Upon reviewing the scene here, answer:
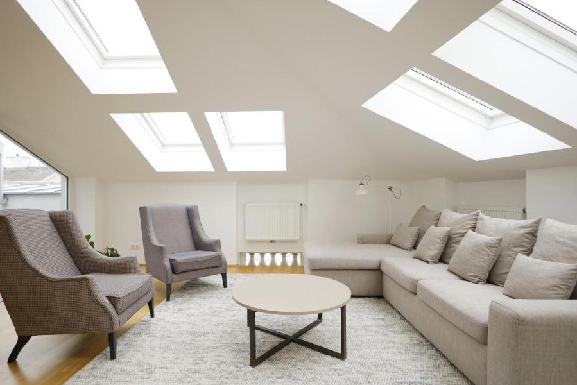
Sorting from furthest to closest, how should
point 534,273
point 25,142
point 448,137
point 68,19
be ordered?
1. point 25,142
2. point 448,137
3. point 68,19
4. point 534,273

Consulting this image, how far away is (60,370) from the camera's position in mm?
2196

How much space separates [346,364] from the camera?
227 centimetres

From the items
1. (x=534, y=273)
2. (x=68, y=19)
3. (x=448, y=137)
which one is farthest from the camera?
(x=448, y=137)

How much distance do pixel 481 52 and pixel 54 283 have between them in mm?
3230

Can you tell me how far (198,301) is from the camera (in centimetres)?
359

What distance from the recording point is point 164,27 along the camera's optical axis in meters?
2.77

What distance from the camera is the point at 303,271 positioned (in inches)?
199

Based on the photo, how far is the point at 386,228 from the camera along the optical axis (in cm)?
565

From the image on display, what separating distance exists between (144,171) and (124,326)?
2.78 meters

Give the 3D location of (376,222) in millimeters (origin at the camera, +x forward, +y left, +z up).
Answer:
(5633, -1417, -483)

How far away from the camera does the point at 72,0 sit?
3.00 meters

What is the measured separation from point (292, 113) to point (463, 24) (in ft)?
7.06

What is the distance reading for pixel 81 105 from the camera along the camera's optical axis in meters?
3.70

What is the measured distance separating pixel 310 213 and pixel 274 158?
105 cm

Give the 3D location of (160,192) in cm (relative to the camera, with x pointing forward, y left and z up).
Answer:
(553, 207, -1)

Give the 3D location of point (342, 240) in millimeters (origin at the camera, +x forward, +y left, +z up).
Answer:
(5576, -860, -768)

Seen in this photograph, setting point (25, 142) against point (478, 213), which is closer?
point (478, 213)

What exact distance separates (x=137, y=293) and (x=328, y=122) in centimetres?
273

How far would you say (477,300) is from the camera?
7.09 feet

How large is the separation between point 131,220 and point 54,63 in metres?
2.95

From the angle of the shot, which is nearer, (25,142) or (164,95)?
(164,95)

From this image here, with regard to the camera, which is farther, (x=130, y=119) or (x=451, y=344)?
(x=130, y=119)
